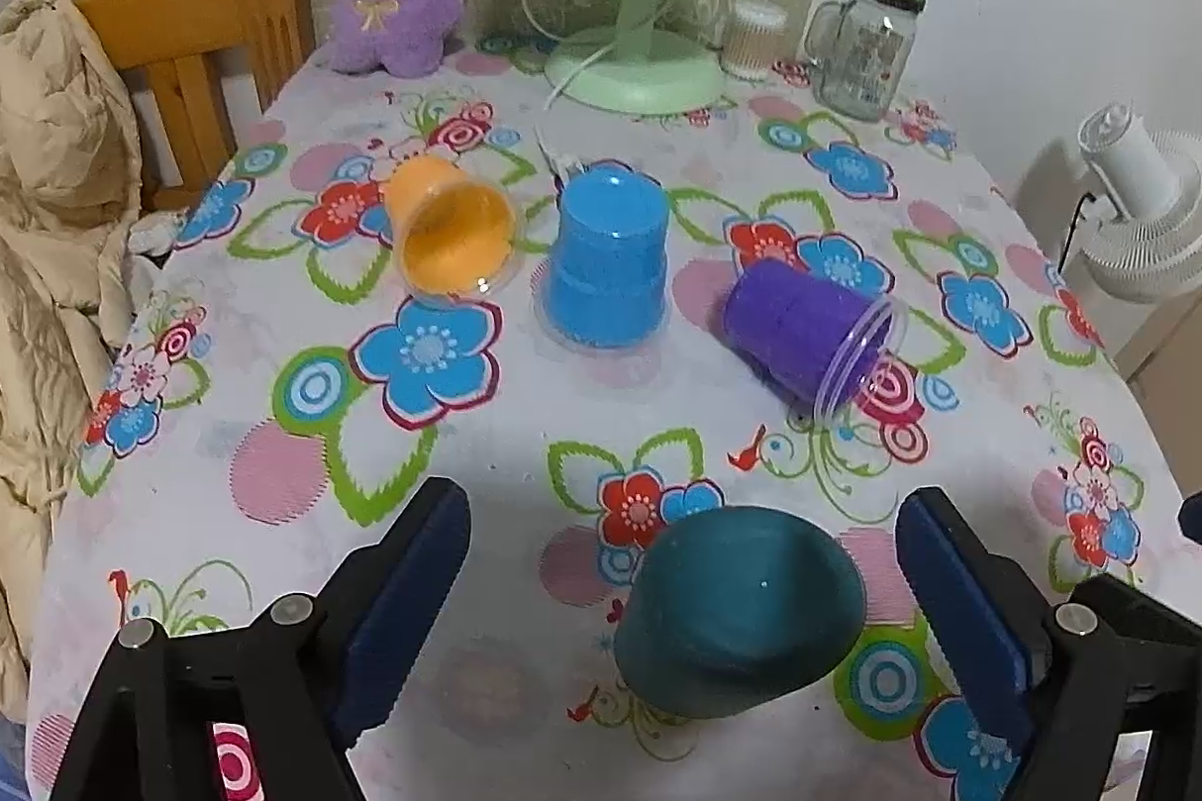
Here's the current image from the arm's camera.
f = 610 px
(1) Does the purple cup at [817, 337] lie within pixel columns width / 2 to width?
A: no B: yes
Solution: B
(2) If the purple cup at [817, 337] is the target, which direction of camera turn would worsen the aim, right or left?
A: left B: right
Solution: A
